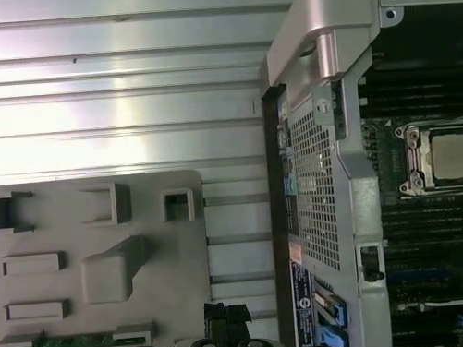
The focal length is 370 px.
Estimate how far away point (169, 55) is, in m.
0.378
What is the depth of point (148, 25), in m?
0.378
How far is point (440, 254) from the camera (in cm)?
35.7
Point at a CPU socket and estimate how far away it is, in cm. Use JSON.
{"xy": [449, 152], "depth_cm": 35.4}
